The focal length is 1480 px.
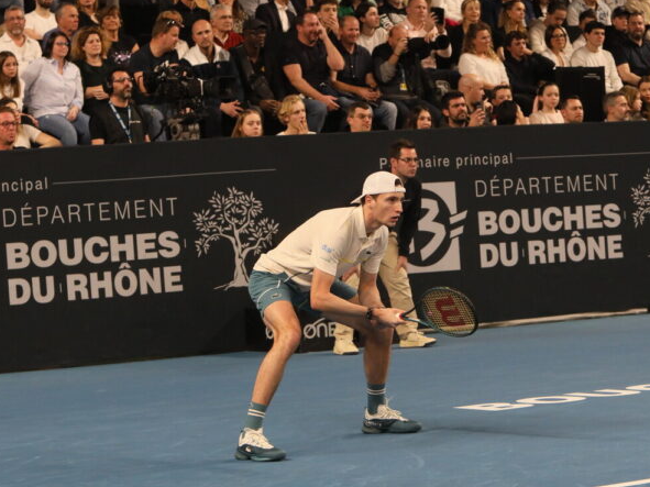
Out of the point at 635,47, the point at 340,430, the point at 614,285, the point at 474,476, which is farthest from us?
the point at 635,47

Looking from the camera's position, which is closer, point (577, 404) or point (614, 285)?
point (577, 404)

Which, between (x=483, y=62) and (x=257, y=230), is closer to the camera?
(x=257, y=230)

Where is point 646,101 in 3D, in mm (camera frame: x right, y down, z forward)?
(3956, -1748, 18218)

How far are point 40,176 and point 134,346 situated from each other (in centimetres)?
181

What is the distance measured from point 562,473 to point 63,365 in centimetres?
679

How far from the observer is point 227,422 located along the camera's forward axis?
1015 centimetres

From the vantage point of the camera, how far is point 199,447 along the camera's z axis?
9.15 meters

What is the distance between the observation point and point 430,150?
15.1 metres

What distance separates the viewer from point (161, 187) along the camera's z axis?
548 inches

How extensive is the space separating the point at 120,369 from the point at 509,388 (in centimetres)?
384

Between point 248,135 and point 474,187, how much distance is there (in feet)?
8.26

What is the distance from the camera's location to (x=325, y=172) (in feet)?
47.9

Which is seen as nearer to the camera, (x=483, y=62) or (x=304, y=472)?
(x=304, y=472)

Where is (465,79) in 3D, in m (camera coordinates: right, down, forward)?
(1.65, -1.92, 17.31)

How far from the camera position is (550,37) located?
19240 mm

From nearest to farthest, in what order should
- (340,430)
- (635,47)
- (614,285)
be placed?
1. (340,430)
2. (614,285)
3. (635,47)

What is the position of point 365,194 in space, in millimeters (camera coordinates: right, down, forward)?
(243, -295, 8855)

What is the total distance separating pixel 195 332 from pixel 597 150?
4997 mm

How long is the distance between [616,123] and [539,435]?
7790 millimetres

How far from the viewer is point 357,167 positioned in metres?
14.8

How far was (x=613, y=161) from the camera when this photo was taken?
53.1 ft

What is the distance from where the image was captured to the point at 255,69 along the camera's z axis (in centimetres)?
1628
